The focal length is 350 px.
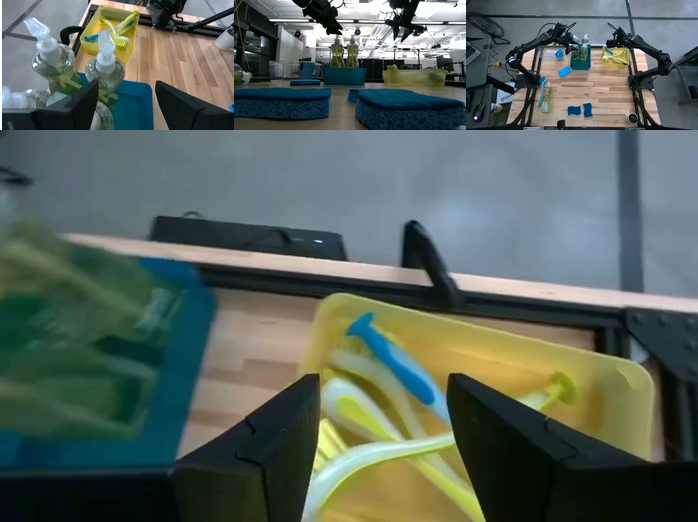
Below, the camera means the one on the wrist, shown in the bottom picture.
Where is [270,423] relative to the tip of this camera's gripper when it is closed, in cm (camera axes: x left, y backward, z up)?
(2.8, 3.8, -0.1)

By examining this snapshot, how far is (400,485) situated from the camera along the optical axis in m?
0.31

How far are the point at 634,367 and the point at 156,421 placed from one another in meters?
0.38

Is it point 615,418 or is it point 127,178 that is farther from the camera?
point 127,178

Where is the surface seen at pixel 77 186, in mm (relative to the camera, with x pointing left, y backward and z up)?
(1199, -1502, 596)

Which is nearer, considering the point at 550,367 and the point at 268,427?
the point at 268,427

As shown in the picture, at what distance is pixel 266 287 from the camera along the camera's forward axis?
35.4cm

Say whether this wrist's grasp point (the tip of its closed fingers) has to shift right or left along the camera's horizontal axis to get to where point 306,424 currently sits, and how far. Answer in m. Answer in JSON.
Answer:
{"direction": "left", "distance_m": 0.022}

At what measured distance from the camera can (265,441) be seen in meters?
0.06

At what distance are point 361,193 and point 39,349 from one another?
4.241 ft

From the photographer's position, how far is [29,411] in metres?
0.23

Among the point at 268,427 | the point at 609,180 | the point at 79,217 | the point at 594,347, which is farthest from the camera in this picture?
the point at 79,217

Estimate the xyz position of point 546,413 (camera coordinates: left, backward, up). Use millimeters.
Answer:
(-170, -312, -78)

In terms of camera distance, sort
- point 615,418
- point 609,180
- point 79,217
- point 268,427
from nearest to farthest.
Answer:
point 268,427 → point 615,418 → point 609,180 → point 79,217

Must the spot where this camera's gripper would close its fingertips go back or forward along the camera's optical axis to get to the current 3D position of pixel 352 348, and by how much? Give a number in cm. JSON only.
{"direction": "forward", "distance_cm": 19.8}

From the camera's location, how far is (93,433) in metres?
0.29

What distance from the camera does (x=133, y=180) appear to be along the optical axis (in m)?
1.49

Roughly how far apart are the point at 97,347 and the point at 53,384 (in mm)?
42

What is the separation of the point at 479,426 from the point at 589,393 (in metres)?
0.29

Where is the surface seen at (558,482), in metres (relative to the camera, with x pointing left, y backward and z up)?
(-0.034, -0.058, -0.026)

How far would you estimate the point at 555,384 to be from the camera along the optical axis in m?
0.30

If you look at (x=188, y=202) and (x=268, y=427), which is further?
(x=188, y=202)

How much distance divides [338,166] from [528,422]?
59.53 inches

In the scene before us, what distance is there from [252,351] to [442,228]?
1.12 metres

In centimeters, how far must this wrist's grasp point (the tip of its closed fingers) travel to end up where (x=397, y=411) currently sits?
21.1

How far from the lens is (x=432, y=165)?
1.39 metres

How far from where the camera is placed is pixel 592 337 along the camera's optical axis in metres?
0.32
